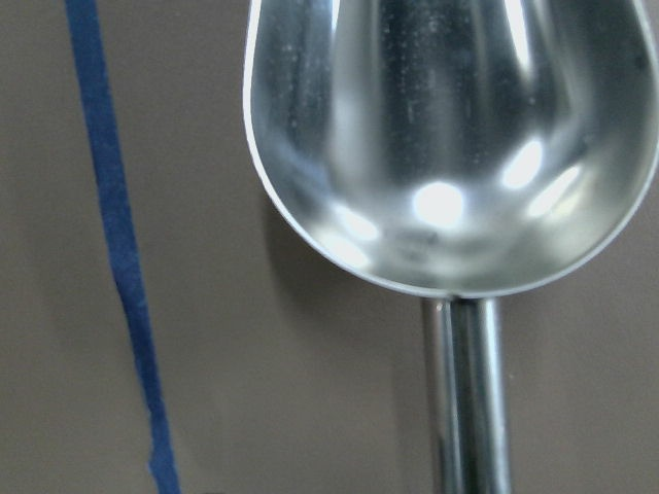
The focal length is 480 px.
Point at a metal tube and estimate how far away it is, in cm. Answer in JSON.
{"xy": [463, 352], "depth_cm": 12.7}
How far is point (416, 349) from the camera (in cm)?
15.9
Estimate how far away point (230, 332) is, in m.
0.16
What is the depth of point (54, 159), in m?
0.15
